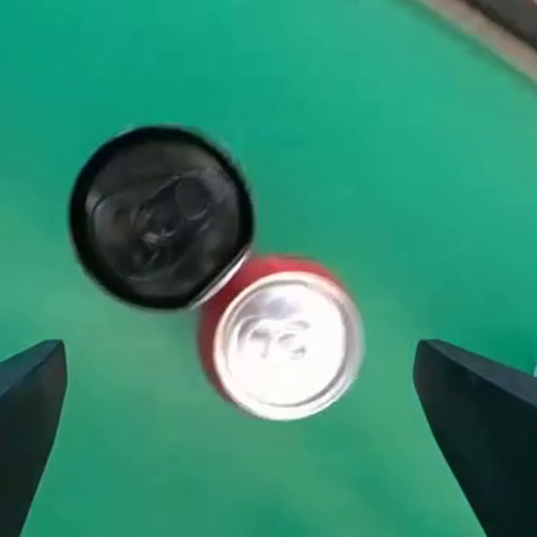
If the black-topped can @ (164, 222) were moved to the other side of the red can @ (281, 335), which way would it travel in the picture, left or right?
Right.
With x increasing rightward in the image, would sorting the list [the black-topped can @ (164, 222), the red can @ (281, 335)] by descending x leave it unchanged?
No.
Zoomed in at the bottom of this image and scrolling up, which of the red can @ (281, 335) or the black-topped can @ (164, 222) comes into view first?
The red can.
